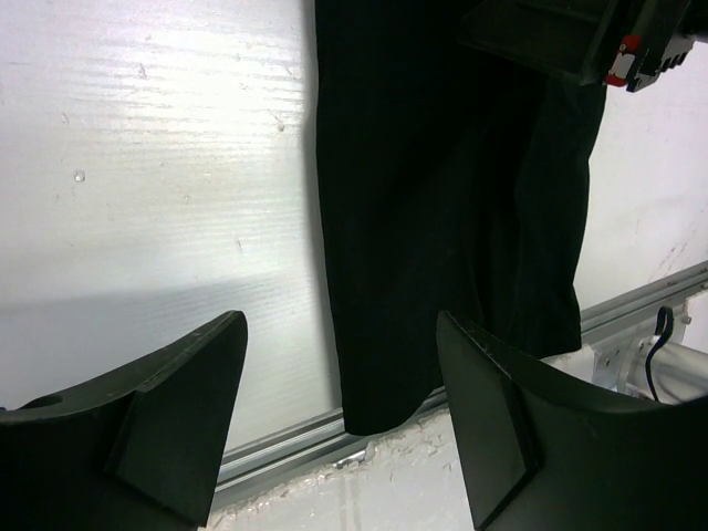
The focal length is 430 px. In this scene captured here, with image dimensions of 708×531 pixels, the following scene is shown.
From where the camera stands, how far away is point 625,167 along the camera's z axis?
0.37 m

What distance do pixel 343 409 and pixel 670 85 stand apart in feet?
1.28

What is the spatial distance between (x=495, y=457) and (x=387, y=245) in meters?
0.16

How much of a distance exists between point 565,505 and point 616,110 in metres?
0.36

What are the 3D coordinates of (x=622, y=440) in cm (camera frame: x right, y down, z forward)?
(3.0, 1.9, 4.8)

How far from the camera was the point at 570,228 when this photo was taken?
0.33 metres

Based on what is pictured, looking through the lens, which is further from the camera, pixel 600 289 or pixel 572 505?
pixel 600 289

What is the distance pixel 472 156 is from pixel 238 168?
0.454 ft

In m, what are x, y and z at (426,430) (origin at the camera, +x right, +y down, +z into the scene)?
(0.048, 0.111, 0.300)

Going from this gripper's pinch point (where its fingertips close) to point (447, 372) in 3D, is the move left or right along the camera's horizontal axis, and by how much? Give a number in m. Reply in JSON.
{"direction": "right", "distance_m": 0.034}

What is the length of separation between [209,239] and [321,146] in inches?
2.63

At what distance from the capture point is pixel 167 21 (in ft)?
0.53

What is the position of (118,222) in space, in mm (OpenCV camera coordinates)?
(-95, -19, 171)

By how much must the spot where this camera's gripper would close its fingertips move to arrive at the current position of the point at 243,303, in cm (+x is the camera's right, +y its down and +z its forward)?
(-4.9, -0.1, 5.9)

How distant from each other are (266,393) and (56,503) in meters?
0.17

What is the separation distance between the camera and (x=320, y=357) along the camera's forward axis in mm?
241

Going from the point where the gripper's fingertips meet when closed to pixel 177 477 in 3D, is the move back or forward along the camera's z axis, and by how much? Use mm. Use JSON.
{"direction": "back", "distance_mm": 54}

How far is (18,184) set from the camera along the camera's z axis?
0.15 meters

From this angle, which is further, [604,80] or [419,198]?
[419,198]

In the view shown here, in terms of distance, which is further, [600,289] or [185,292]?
[600,289]

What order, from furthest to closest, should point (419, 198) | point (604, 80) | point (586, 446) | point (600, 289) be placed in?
point (600, 289) → point (419, 198) → point (604, 80) → point (586, 446)

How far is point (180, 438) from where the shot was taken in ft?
0.32

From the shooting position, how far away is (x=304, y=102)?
0.20 metres

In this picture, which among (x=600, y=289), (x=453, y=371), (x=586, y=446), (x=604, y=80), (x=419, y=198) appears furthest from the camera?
(x=600, y=289)

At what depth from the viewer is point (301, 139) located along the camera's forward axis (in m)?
0.20

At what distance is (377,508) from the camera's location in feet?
0.96

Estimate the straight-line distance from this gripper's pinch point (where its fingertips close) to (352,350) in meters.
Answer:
0.10
